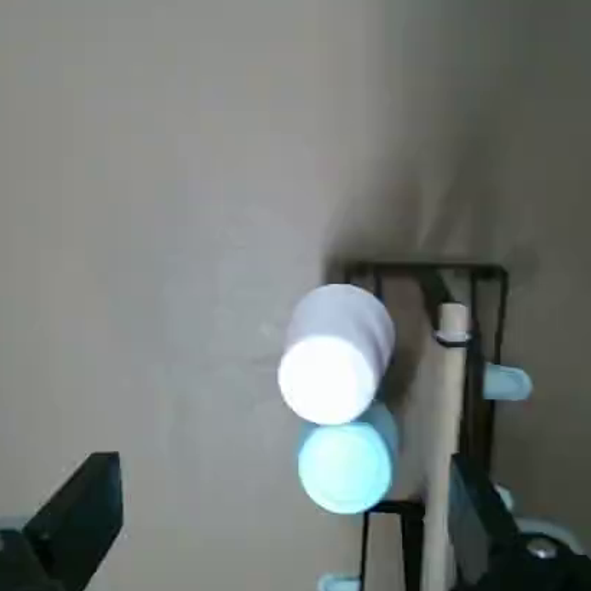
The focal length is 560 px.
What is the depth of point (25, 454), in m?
0.541
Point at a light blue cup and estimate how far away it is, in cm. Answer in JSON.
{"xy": [346, 460], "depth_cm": 33.2}
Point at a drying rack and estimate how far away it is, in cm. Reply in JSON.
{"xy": [368, 273], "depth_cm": 47.5}
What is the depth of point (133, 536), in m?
0.550
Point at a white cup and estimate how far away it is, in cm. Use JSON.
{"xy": [339, 333], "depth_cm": 32.8}
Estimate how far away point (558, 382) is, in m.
0.481
